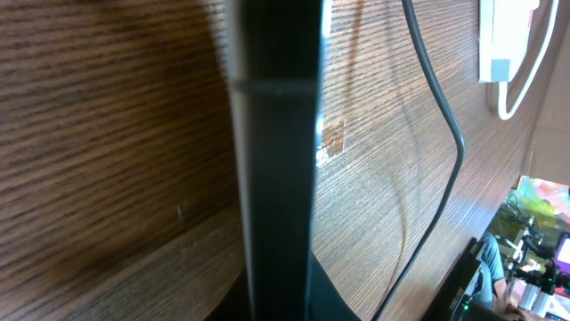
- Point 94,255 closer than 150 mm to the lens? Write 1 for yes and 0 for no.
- 1
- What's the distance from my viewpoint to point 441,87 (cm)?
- 22.3 cm
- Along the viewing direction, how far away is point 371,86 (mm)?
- 155 mm
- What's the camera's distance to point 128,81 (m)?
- 0.075 m
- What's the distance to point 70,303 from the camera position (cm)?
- 8.0 cm
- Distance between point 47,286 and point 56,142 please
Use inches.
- 1.5 in
